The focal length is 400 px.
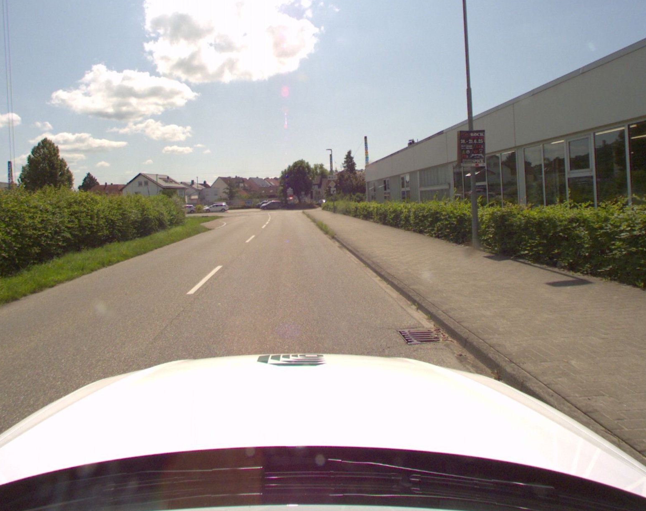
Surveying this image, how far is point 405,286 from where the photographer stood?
22.4 feet

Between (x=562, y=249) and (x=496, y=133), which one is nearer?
(x=562, y=249)

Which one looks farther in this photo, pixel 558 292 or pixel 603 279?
pixel 603 279

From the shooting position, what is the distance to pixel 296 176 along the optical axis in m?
72.8

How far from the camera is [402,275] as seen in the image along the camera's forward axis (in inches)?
302

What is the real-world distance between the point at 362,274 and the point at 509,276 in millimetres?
2715

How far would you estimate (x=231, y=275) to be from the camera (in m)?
8.64

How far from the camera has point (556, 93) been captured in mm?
11109

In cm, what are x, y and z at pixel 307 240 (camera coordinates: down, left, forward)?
(-63, 68, 1631)

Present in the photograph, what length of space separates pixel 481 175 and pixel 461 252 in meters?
10.5

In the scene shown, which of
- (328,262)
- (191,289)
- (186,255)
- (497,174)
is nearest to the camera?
(191,289)

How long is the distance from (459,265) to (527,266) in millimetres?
1146

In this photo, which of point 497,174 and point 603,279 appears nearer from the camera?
point 603,279

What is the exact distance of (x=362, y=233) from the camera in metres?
16.7

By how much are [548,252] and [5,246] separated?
39.4 feet

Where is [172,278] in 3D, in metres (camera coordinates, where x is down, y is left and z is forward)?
(0.47, 3.25, 8.56)

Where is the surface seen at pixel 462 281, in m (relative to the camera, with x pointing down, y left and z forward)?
(0.38, -2.21, 6.89)

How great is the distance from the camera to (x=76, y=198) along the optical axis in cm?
1407

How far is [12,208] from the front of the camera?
10.1m

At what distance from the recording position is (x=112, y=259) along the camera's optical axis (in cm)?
1158

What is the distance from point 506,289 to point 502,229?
3.58 m

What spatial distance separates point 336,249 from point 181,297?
694 cm

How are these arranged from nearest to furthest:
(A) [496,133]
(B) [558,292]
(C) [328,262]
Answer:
(B) [558,292]
(C) [328,262]
(A) [496,133]
